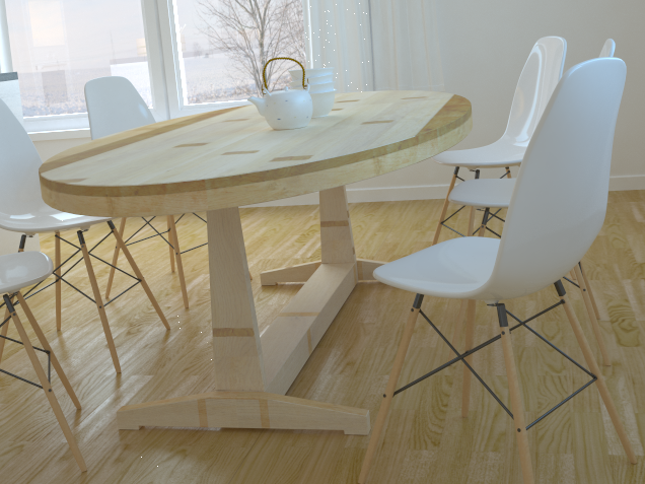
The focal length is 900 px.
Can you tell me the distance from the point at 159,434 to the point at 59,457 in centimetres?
26

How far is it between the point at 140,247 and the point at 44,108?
63.6 inches

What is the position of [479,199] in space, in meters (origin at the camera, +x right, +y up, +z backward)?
(0.47, 0.13, -2.71)

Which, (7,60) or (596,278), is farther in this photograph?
(7,60)

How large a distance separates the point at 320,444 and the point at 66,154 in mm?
1047

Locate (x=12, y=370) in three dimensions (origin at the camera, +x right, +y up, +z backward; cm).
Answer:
(-101, -42, -298)

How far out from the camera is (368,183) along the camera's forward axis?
5.21 m

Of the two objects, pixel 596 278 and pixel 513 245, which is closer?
pixel 513 245

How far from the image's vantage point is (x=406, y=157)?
84.5 inches

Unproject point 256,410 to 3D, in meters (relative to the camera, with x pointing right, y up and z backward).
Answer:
(-0.17, -0.42, -2.35)

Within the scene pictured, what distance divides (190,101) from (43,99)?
3.30 feet

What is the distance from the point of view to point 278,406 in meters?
2.33

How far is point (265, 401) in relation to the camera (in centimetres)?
234

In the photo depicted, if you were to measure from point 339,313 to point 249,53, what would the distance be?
2485mm

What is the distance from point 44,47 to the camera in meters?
5.56

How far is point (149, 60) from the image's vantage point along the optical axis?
213 inches

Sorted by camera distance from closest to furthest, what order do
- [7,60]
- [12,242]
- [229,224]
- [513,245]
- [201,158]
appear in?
[513,245] < [201,158] < [229,224] < [12,242] < [7,60]

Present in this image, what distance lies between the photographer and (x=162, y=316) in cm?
323

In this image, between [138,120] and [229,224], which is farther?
[138,120]

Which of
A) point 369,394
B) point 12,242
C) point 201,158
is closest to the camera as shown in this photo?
point 201,158

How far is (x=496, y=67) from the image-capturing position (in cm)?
489

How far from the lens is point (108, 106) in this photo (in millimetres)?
3719

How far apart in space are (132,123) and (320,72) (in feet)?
4.18
